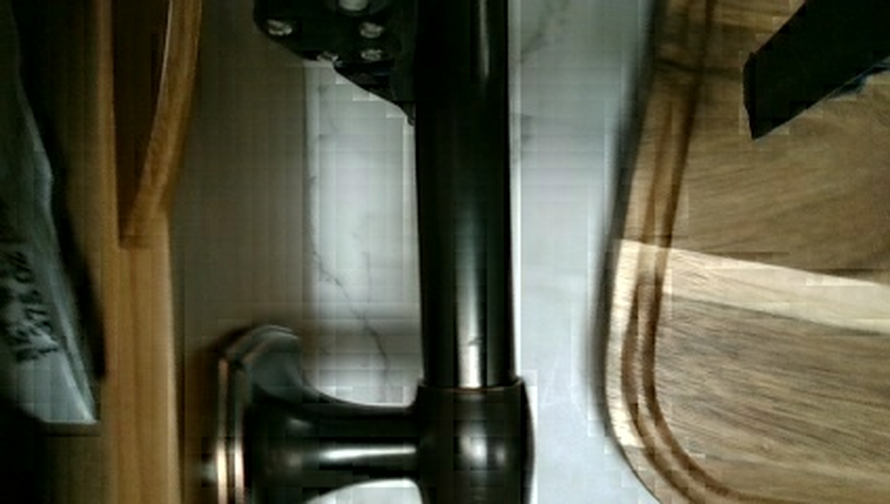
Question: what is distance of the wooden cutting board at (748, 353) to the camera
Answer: 7.9 in

